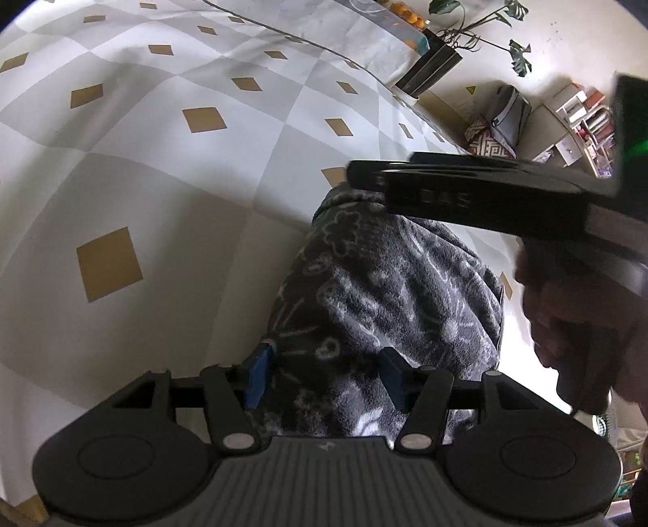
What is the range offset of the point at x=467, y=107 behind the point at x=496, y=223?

154.8 cm

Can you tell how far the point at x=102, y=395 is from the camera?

13.4 cm

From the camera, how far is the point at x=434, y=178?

11.3 cm

